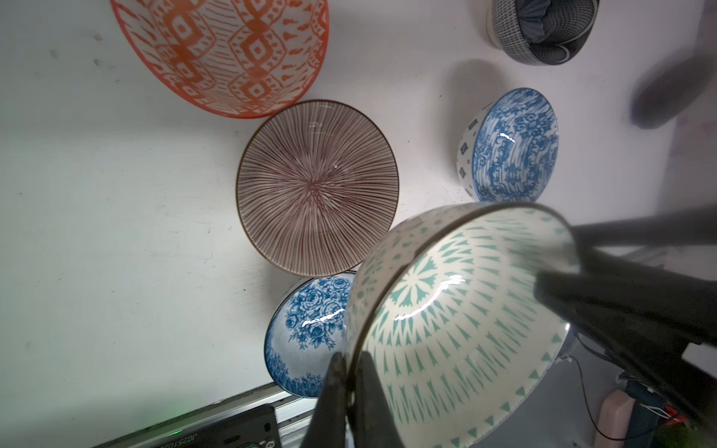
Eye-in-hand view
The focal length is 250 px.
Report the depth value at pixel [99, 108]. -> 178mm or so.
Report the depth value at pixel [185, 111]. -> 196mm or so.
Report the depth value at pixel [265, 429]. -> 275mm or so.
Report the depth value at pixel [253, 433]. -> 268mm or so.
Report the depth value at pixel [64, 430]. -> 214mm or so.
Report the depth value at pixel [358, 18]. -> 225mm or so.
